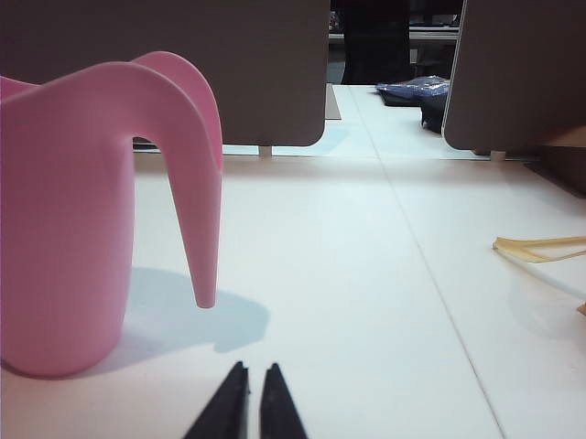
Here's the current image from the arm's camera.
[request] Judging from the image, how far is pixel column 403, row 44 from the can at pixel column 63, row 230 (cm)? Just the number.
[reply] 298
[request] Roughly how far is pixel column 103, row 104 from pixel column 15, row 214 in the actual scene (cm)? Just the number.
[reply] 8
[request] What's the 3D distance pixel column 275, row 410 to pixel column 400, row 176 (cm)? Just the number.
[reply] 61
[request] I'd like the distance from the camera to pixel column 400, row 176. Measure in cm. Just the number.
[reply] 66
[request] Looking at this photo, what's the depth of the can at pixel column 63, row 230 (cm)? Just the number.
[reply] 24
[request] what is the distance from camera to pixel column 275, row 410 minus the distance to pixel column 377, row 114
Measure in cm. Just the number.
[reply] -95
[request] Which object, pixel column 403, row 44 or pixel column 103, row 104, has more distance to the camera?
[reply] pixel column 403, row 44
